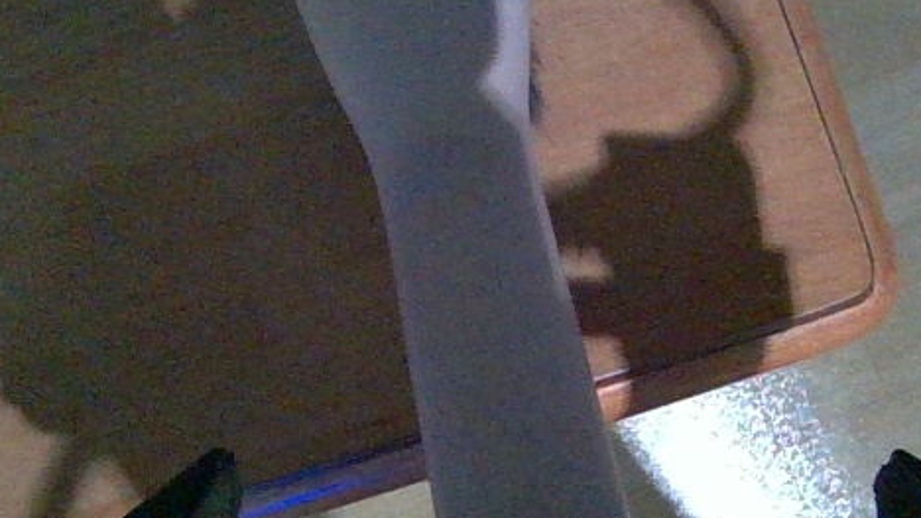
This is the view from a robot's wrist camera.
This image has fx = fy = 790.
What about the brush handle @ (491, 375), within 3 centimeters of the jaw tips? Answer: Yes.
